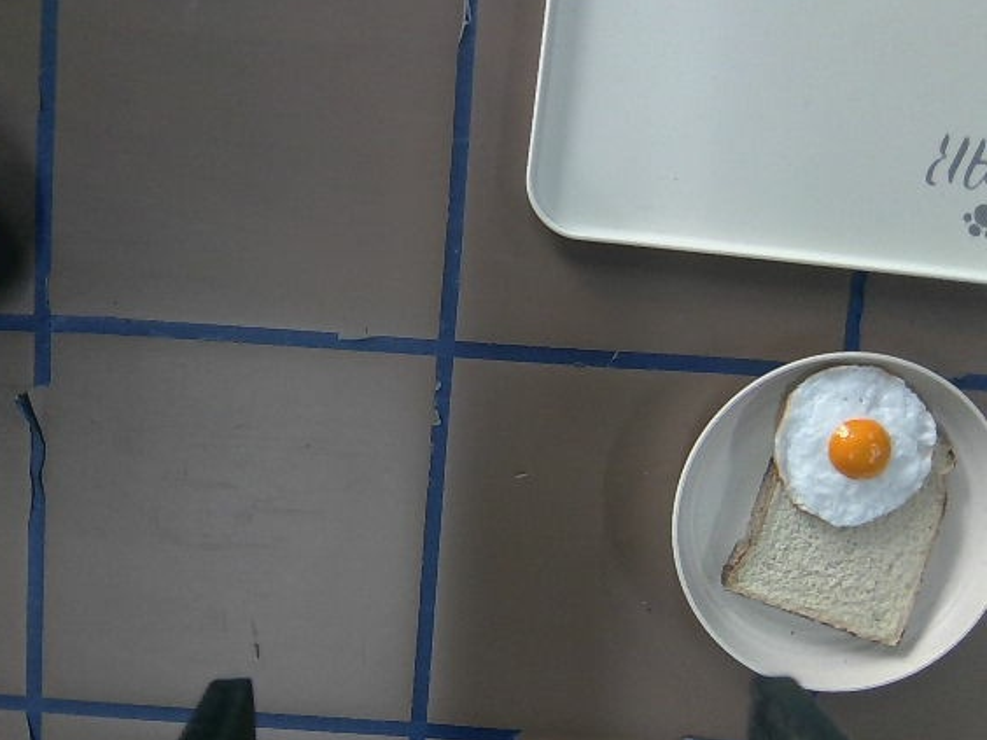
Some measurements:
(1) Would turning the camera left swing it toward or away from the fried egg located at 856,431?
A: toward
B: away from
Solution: B
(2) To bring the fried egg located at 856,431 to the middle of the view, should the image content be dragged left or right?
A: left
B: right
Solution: A
